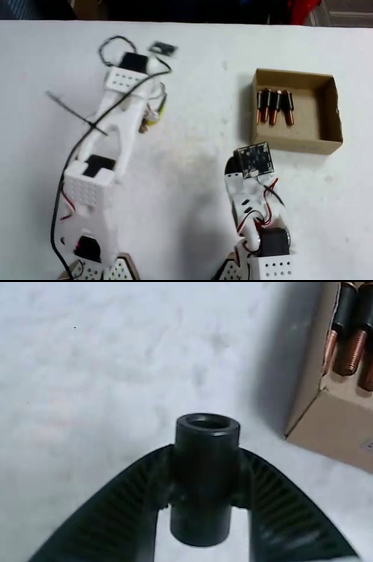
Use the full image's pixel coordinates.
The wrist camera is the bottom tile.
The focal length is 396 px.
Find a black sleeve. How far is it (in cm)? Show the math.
Position in the image: (204, 492)
Edge pixels: (208, 413), (208, 546)
Size in pixels = 546 - 413 = 133 px
Real size ≈ 4.3 cm
Depth = focal length · real size / size in pixels = 396 · 4.3 / 133 = 12.8 cm
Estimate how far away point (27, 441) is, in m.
0.19
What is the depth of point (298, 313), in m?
0.26
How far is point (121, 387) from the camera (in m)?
0.22
